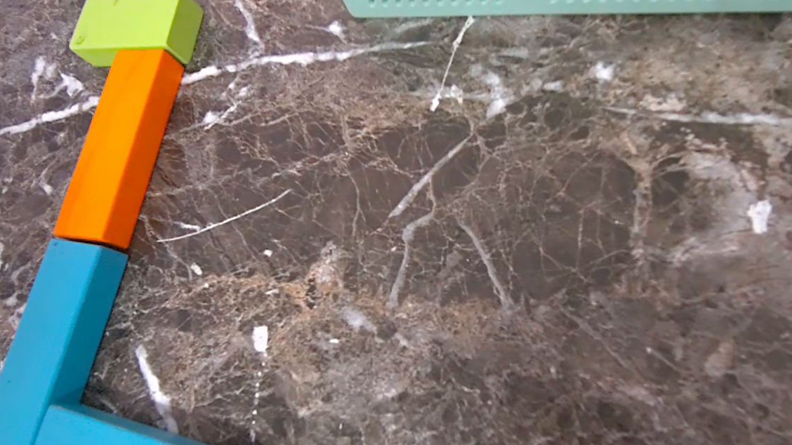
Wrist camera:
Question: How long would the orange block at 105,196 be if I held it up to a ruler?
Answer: 0.09 m.

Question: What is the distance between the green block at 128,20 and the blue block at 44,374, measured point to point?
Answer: 0.16 m.

